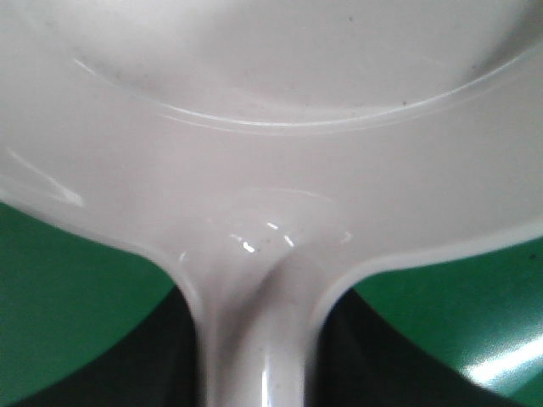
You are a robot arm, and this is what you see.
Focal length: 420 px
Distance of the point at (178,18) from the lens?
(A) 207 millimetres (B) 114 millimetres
(B) 114 millimetres
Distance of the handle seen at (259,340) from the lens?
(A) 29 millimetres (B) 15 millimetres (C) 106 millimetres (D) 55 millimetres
(C) 106 millimetres
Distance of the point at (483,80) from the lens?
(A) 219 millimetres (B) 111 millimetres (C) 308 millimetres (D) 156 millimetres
(B) 111 millimetres
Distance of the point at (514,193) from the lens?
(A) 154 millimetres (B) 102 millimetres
(B) 102 millimetres
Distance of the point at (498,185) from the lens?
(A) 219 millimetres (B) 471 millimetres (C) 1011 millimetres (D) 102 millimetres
(D) 102 millimetres
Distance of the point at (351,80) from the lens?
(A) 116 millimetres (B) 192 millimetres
(A) 116 millimetres
